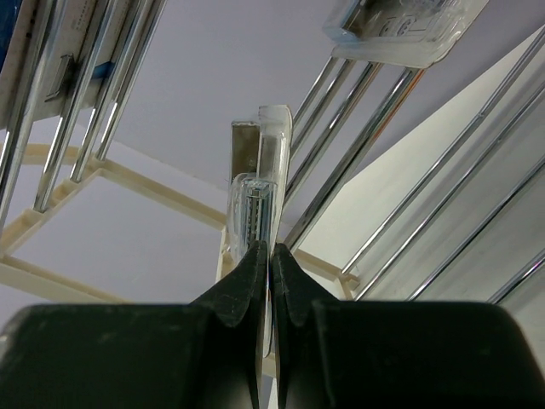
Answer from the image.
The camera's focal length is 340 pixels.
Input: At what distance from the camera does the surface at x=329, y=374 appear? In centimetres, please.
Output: Depth: 3.0cm.
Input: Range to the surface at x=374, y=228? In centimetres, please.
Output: I'd estimate 46.3cm.
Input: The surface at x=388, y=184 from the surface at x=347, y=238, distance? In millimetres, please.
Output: It comes to 102mm.
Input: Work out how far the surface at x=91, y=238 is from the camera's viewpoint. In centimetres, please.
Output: Its depth is about 53.9cm.
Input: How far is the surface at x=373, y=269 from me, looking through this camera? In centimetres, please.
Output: About 42.4cm from the camera.
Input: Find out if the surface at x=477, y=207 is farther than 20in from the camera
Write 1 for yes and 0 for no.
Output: 0
